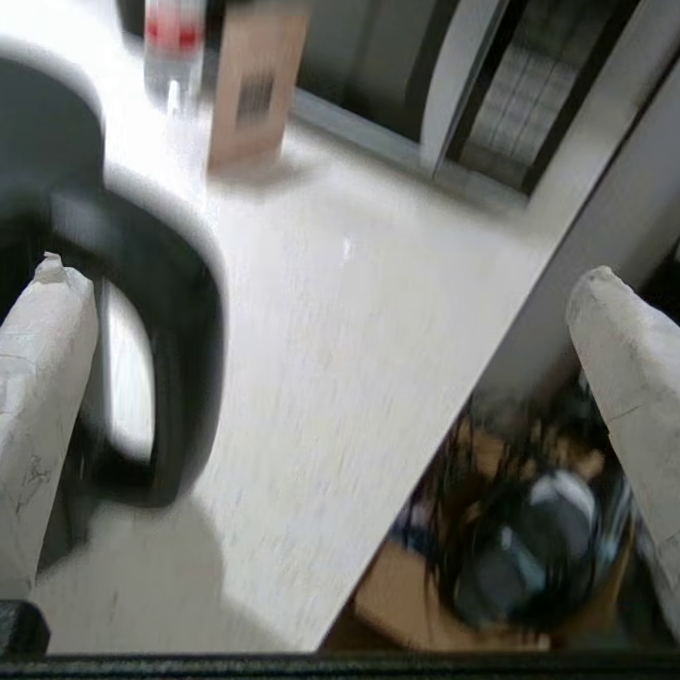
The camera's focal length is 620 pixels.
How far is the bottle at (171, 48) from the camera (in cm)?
59.9
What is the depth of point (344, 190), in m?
0.63
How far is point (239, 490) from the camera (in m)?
0.37
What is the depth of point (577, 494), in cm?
104.1
